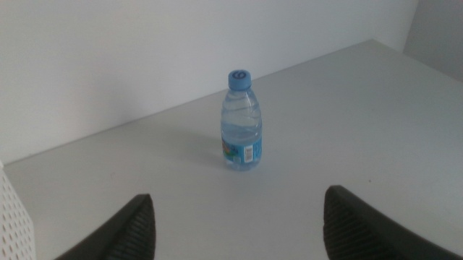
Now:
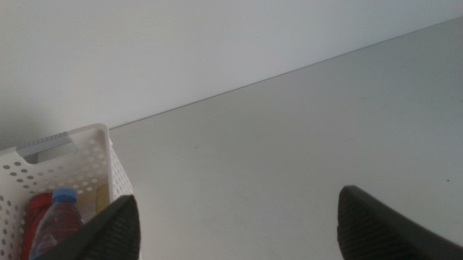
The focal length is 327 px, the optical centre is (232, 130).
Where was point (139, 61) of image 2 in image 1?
[41, 78]
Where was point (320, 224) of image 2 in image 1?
[243, 233]
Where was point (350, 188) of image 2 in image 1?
on the gripper
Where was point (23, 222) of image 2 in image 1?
out of view
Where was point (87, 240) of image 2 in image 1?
on the gripper
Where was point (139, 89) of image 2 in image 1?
[43, 111]
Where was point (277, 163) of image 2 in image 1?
[197, 178]
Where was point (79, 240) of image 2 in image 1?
on the gripper
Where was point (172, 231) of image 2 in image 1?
out of view
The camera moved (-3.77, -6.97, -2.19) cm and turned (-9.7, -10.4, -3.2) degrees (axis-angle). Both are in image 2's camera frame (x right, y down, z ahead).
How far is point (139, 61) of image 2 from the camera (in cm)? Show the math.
Match in image 1: (41, 78)
Lens distortion: small
Without the rotation = (41, 78) rotated by (9.7, 10.4, 3.2) degrees = (112, 17)
Disparity in y = 17 − 61 = -44 px
Pixels from centre = 17 − 130 = -113 px
Depth = (focal length × move down − pixels from centre × move ahead) ÷ disparity = (327 × (-6.97) − (-113) × (-2.19)) ÷ (-44) = (-2279.19 − 247.47) ÷ (-44) = -2526.66 ÷ (-44) = 57.4 cm
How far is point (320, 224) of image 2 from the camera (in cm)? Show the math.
Match in image 1: (243, 233)
Lens distortion: small
Without the rotation = (243, 233) rotated by (9.7, 10.4, 3.2) degrees = (298, 178)
Disparity in y = 178 − 224 = -46 px
Pixels from centre = 178 − 130 = 48 px
Depth = (focal length × move down − pixels from centre × move ahead) ÷ disparity = (327 × (-6.97) − 48 × (-2.19)) ÷ (-46) = (-2279.19 − (-105.12)) ÷ (-46) = -2174.07 ÷ (-46) = 47.3 cm
